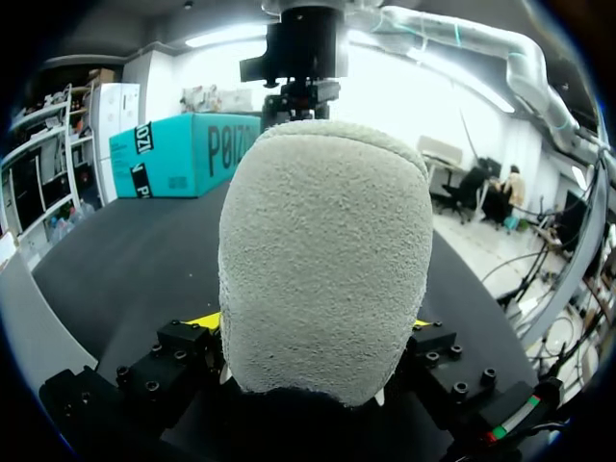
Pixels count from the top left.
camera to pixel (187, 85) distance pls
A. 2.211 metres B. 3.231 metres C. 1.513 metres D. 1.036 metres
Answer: A.
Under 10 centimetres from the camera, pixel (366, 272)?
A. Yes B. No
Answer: A.
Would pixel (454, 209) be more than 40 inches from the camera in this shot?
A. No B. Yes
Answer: B.
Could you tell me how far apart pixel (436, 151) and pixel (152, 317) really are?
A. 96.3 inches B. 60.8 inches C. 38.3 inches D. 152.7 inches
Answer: D.
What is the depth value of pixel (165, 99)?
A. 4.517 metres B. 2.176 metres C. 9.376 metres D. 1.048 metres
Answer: B.
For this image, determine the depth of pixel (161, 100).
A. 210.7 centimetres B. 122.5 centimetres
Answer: A.
